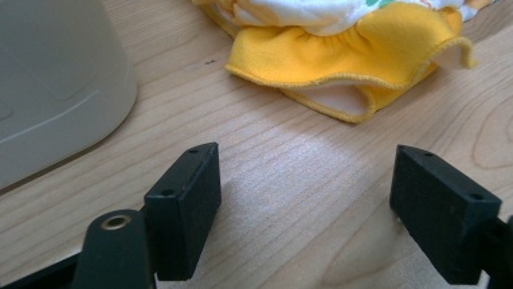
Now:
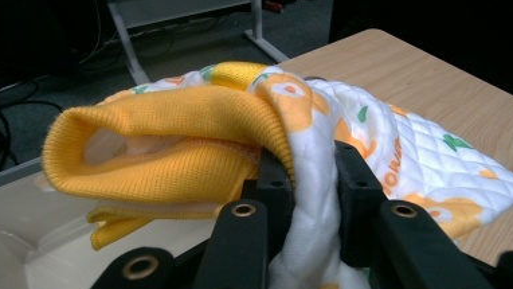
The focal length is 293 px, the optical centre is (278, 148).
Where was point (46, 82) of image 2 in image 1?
out of view
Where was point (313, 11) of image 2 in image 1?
out of view
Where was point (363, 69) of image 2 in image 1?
out of view
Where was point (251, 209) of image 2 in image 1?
on the gripper
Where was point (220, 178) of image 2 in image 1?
out of view
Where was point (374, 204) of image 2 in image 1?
on the gripper
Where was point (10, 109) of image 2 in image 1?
out of view
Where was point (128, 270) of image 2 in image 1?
on the gripper
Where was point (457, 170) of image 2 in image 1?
out of view
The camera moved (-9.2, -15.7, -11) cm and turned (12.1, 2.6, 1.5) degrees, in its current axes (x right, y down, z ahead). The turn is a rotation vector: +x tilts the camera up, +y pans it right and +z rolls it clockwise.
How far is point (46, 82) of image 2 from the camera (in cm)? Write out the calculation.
In image 1: out of view, so can't triangulate
Depth ~ 150.3 cm
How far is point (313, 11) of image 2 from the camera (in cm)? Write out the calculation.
In image 1: out of view, so can't triangulate
Depth ~ 220.4 cm
